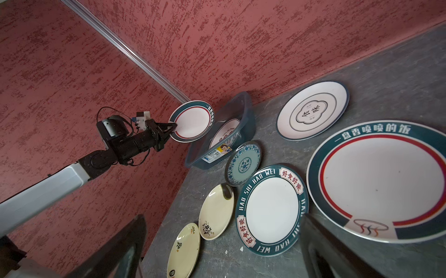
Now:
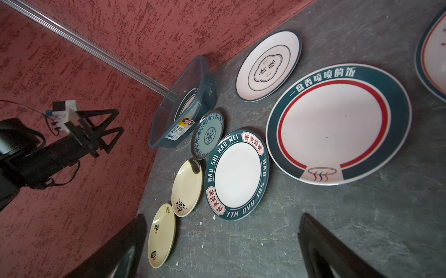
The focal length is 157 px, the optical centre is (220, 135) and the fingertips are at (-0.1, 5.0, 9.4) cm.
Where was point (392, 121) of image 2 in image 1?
out of view
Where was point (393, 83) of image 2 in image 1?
out of view
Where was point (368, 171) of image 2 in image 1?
[428, 236]
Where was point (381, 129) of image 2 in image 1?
[443, 193]
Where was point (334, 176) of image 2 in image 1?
[386, 233]
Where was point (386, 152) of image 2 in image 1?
out of view
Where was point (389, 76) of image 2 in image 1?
out of view
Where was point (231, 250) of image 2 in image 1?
out of view
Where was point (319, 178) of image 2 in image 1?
[367, 232]
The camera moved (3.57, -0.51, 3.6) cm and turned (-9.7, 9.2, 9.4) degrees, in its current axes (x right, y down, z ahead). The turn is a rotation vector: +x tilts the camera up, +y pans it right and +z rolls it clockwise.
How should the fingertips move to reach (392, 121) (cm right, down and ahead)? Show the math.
In image 1: out of view, so can't triangulate
Estimated depth ≈ 18.6 cm
Right of the camera ≈ 20.6 cm
Down from the camera ≈ -1.5 cm
From the fingertips = (right, down, depth) − fingertips = (20.6, -1.5, 18.6) − (-0.1, 5.0, 9.4) = (20.7, -6.5, 9.2) cm
Between the fingers? no
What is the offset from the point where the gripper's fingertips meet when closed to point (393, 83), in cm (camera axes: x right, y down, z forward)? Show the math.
In image 1: out of view, so can't triangulate
Estimated depth ≈ 19.3 cm
Right of the camera ≈ 21.5 cm
Down from the camera ≈ -5.9 cm
From the fingertips = (right, down, depth) − fingertips = (21.5, -5.9, 19.3) − (-0.1, 5.0, 9.4) = (21.6, -10.9, 9.9) cm
Between the fingers? no
